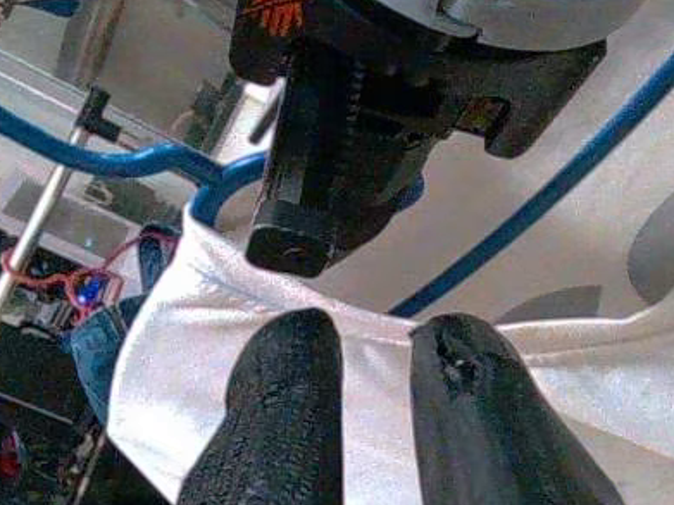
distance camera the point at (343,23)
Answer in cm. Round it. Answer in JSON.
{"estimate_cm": 12}
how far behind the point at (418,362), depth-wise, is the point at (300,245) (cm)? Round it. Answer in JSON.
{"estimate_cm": 5}
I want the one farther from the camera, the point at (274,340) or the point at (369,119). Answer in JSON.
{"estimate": "point at (369,119)"}
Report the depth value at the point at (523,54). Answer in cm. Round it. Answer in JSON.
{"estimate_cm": 12}
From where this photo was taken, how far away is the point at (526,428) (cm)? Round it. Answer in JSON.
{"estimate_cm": 7}
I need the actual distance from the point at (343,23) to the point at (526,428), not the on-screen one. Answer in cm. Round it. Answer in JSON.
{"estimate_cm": 8}
